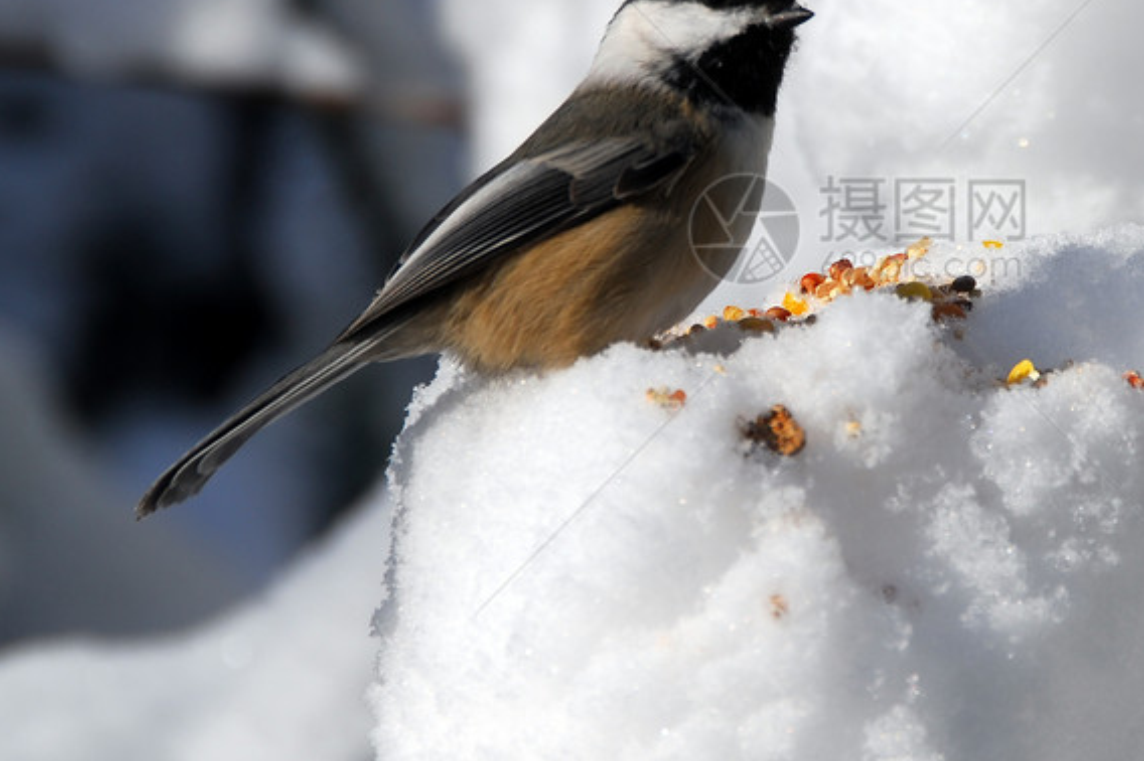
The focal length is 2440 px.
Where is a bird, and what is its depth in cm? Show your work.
Pixel: (579, 208)
Endpoints: (137, 516), (808, 15)
Size in pixels = √((808 - 137)² + (516 - 15)²) = 837 px
Actual size ≈ 12.5 cm
Depth = focal length × actual size / size in pixels = 2440 × 12.5 / 837 = 36.4 cm
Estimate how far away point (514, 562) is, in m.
0.254
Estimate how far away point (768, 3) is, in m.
0.387
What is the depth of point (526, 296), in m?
0.350
